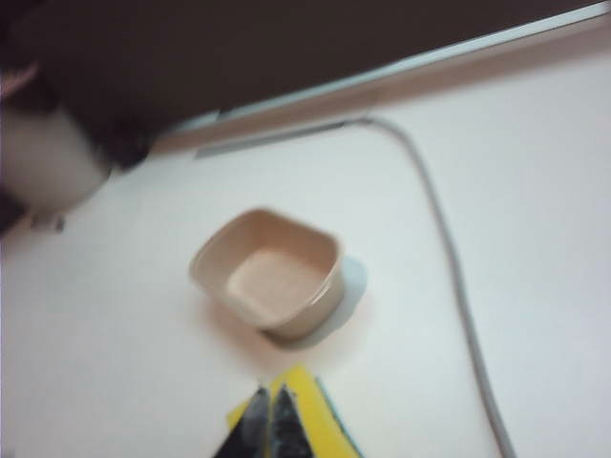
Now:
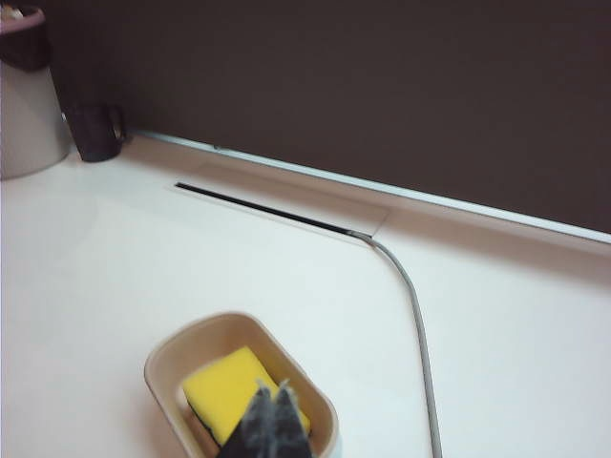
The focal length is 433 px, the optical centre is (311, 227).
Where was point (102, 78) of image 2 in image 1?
[110, 97]
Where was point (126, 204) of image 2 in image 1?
[162, 186]
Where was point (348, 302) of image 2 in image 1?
[354, 174]
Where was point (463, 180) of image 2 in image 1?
[432, 26]
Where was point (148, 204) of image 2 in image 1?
[178, 178]
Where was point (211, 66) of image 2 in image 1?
[180, 37]
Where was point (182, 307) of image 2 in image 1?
hidden
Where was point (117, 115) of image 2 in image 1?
[132, 121]
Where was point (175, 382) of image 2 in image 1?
[223, 280]
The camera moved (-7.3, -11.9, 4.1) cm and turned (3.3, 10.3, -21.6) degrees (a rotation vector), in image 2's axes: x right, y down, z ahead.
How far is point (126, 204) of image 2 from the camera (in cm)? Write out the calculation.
Match in image 1: (162, 186)
Lens distortion: small
With the camera's turn undone = (162, 186) rotated by (-3.3, -10.3, 21.6) degrees = (95, 138)
Shift in y = 138 - 204 = -66 px
Pixels from centre = 138 - 227 = -89 px
Depth = (focal length · move down - pixels from centre · move ahead) / shift = (433 · (-11.9) - (-89) · 4.1) / (-66) = (-5152.7 - (-364.9)) / (-66) = -4787.8 / (-66) = 72.5 cm
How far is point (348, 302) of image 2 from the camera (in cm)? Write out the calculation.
Match in image 1: (354, 174)
Lens distortion: small
With the camera's turn undone = (354, 174) rotated by (-3.3, -10.3, 21.6) degrees = (289, 204)
Shift in y = 204 - 302 = -98 px
Pixels from centre = 204 - 227 = -23 px
Depth = (focal length · move down - pixels from centre · move ahead) / shift = (433 · (-11.9) - (-23) · 4.1) / (-98) = (-5152.7 - (-94.3)) / (-98) = -5058.4 / (-98) = 51.6 cm
